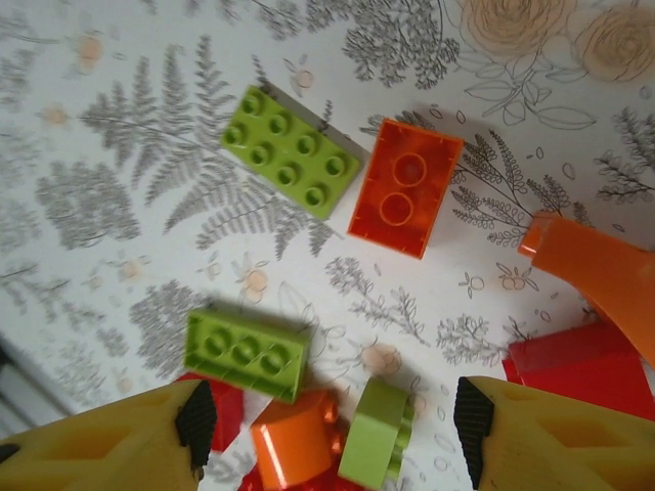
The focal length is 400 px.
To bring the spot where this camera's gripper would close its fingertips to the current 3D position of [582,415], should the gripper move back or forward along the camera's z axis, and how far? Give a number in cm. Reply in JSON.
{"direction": "back", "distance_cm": 2.3}

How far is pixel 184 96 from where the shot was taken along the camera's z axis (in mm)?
201

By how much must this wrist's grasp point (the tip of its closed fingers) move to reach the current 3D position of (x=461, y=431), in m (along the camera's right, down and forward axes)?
(0.029, 0.007, -0.002)

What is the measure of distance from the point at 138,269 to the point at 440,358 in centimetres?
16.8

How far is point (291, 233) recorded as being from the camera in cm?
19.5

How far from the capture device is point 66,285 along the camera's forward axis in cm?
24.2

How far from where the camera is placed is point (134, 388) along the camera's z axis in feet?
0.78

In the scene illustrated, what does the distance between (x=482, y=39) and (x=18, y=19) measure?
250 mm

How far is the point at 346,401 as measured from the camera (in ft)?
0.65

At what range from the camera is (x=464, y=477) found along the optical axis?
18.7 cm

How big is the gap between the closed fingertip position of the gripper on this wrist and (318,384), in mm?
114

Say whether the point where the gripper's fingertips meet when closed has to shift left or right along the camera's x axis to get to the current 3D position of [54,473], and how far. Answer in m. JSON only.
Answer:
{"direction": "left", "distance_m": 0.041}

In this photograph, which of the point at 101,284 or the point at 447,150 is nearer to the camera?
the point at 447,150

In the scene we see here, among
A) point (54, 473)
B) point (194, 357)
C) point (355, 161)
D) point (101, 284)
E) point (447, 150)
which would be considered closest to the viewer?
point (54, 473)

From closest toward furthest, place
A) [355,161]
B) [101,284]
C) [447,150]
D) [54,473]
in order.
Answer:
[54,473] → [447,150] → [355,161] → [101,284]

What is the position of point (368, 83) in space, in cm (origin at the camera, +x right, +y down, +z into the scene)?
(1.7, -7.1, 17.5)

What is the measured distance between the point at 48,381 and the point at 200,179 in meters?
0.18

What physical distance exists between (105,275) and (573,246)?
235mm

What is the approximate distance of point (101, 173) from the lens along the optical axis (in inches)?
8.75

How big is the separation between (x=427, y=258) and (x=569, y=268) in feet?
0.19

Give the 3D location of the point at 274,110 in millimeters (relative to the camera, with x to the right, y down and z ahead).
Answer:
(-25, -60, 179)

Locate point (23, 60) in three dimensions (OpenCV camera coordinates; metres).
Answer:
(-0.177, -0.106, 0.227)

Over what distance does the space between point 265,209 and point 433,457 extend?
0.14m

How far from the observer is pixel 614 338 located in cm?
14.5

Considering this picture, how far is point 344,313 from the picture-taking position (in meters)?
0.19

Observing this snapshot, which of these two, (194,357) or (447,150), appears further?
(194,357)

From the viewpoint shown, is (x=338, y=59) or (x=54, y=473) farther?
(x=338, y=59)
